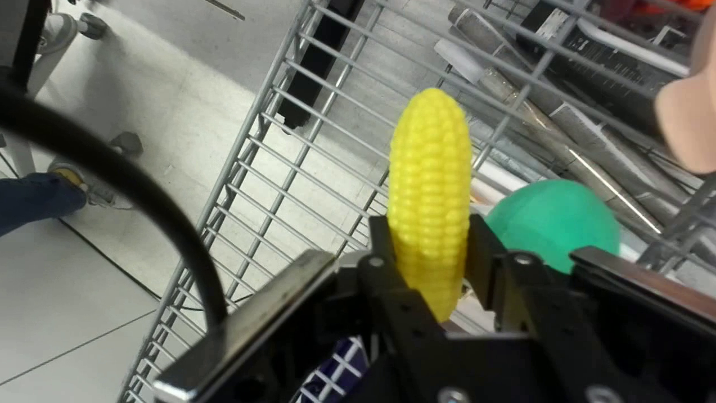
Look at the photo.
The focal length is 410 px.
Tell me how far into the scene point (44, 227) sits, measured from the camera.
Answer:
139.2 centimetres
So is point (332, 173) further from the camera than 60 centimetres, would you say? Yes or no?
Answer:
yes
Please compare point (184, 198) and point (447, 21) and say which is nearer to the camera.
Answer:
point (447, 21)
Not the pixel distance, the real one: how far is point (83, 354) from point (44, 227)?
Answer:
61.3 centimetres
